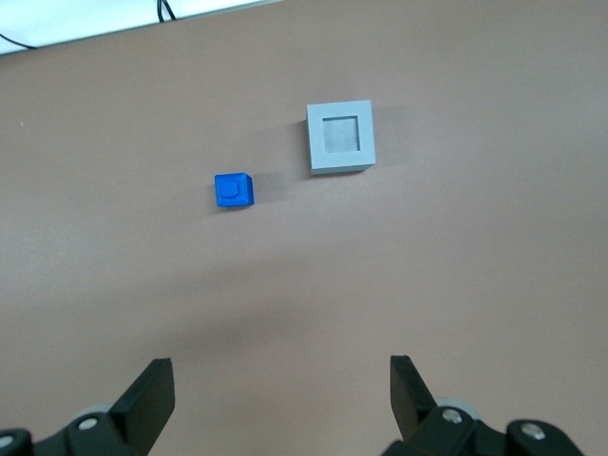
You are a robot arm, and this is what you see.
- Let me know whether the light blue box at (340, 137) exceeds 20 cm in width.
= No
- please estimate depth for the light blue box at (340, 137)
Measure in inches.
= 20.3
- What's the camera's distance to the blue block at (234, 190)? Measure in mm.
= 515
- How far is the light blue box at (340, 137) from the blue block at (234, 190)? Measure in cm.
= 16.7
